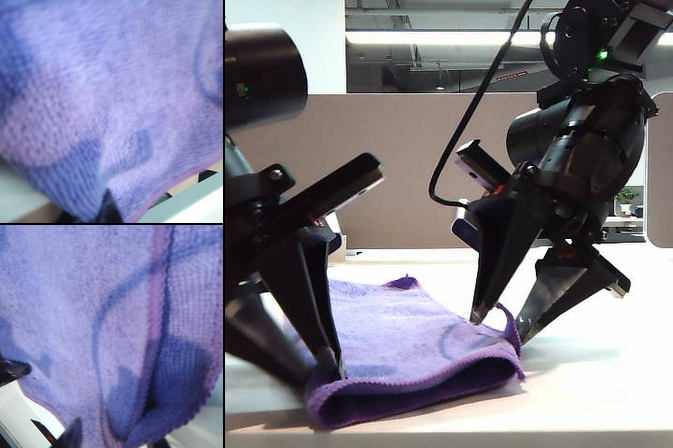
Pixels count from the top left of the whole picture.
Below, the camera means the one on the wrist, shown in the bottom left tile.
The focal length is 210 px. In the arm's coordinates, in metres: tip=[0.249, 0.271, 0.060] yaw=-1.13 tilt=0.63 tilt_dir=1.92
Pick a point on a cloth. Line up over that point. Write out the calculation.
Cloth: pixel (123, 328)
Where the gripper would land: (127, 405)
Gap right in the picture ≈ -0.006 m
Gap up in the picture ≈ 0.038 m
Picture right, in the arm's axes = (cos(yaw), sin(yaw)) = (cos(-1.13), sin(-1.13)) = (0.427, -0.904)
Picture up, in the arm's axes = (-sin(yaw), cos(yaw)) = (0.904, 0.427)
Move = gap right * picture right + gap up * picture up = -0.006 * (0.427, -0.904) + 0.038 * (0.904, 0.427) = (0.032, 0.022) m
Goal = tip + move = (0.249, 0.271) + (0.032, 0.022) = (0.281, 0.293) m
Length of the move = sqrt(0.032^2 + 0.022^2) = 0.039 m
Already lined up (within 0.02 m)? 0.039 >= 0.02, so no
